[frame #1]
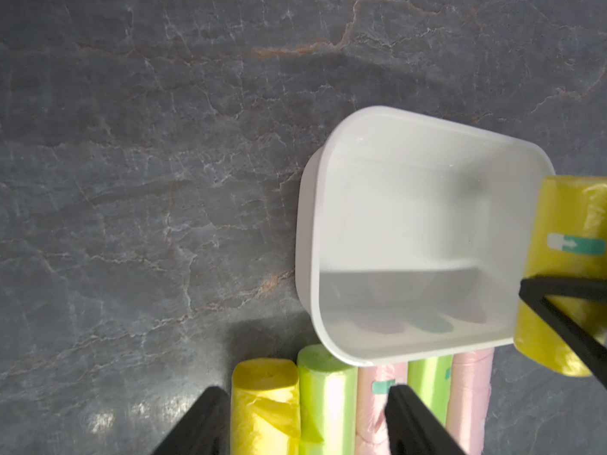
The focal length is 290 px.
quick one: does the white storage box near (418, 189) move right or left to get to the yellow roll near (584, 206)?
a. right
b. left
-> a
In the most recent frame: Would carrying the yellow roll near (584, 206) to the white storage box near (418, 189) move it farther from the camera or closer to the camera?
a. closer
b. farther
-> b
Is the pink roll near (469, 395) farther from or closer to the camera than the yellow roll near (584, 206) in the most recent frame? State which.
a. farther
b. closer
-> a
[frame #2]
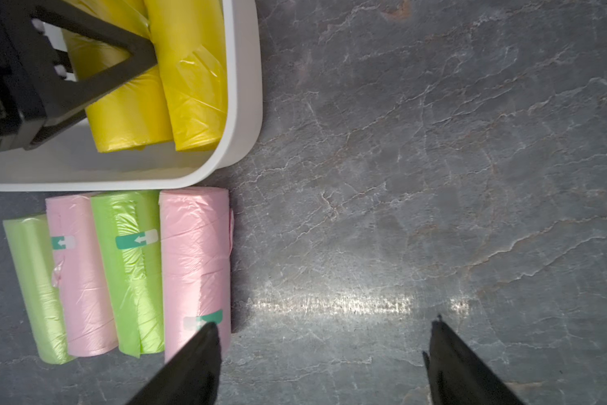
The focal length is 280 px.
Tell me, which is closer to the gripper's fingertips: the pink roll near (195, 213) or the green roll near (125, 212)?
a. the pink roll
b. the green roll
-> a
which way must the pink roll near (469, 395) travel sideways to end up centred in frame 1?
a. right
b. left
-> b
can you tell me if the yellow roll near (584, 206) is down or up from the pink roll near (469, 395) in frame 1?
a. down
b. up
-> b
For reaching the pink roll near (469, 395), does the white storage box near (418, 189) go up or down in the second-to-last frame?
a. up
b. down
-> b
